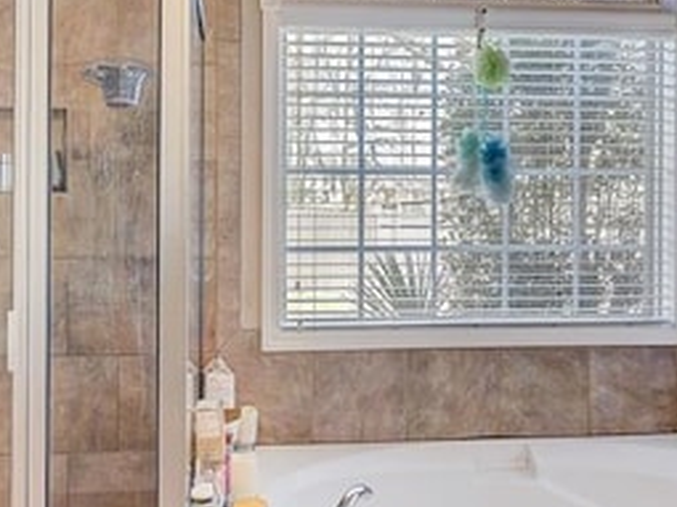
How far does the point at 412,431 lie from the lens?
268 centimetres

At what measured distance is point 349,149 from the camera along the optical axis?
8.67ft

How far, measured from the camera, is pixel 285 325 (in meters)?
2.62

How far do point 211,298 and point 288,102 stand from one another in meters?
0.66

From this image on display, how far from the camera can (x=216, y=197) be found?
2521 millimetres

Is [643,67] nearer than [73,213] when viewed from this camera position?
No

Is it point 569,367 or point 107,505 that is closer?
point 107,505

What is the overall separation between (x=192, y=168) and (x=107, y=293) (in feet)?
1.12

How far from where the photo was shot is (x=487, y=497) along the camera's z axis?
2.54 m

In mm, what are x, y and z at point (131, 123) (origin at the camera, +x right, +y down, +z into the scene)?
(-456, -286, 1776)

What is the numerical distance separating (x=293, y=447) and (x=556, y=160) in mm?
1256

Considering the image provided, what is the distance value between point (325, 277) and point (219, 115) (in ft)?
2.02

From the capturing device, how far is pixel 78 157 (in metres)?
1.76

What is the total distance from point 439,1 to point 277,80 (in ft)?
1.93

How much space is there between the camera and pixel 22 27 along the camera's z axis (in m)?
1.70

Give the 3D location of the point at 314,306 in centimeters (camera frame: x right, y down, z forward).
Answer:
(-8, 17, 266)

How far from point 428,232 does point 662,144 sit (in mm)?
839

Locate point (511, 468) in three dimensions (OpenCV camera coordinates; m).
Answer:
(0.52, 0.65, 2.60)

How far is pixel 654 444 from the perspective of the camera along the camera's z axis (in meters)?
2.69

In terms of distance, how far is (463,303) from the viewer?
274 centimetres
